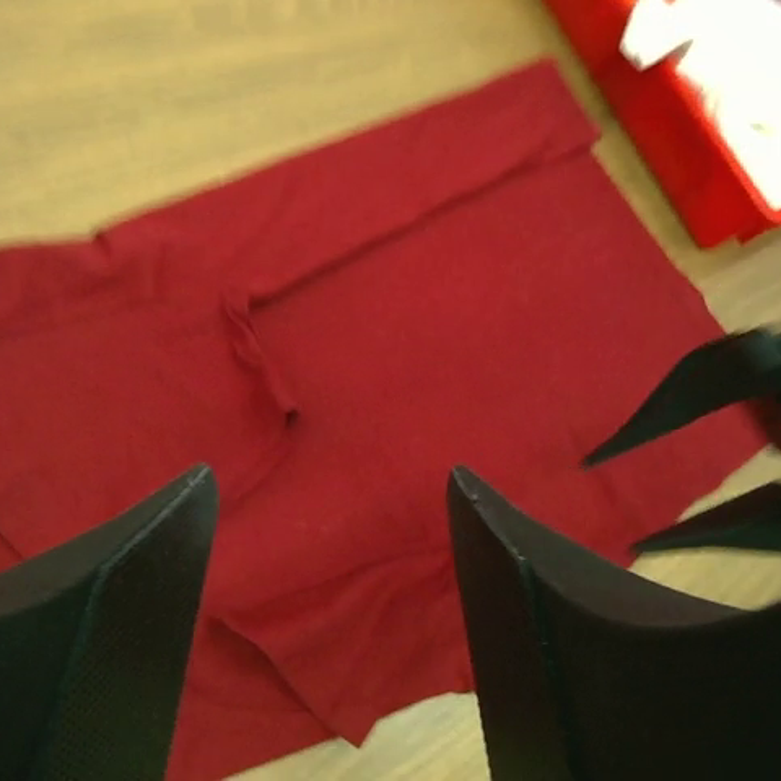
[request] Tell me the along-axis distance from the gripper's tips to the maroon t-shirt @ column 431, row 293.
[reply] Roughly 0.287 m.
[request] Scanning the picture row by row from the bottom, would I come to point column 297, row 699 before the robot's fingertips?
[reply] Yes.
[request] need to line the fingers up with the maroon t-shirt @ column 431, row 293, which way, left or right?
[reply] Right, as far as I can tell.
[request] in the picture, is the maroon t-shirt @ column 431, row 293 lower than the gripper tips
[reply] No.
